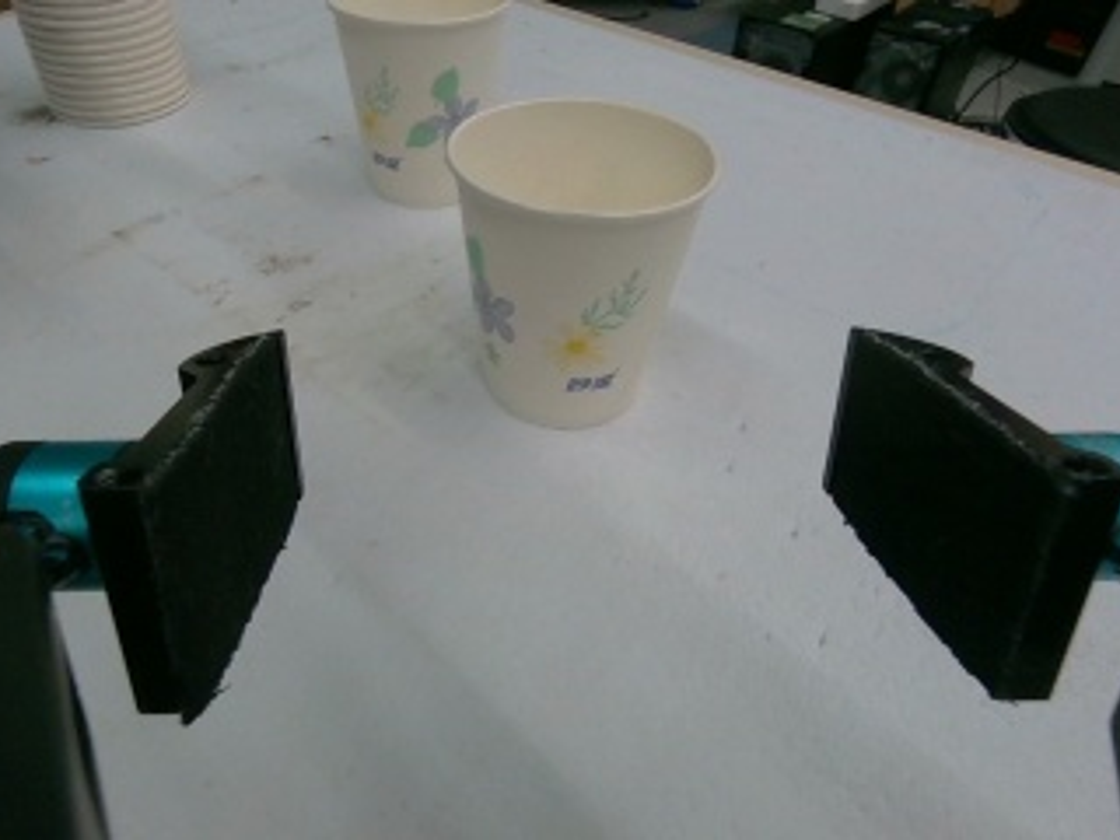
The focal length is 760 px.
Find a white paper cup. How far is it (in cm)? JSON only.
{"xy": [582, 173], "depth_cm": 23.5}
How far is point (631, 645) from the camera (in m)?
0.188
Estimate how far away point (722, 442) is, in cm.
23.9
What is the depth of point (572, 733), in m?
0.172
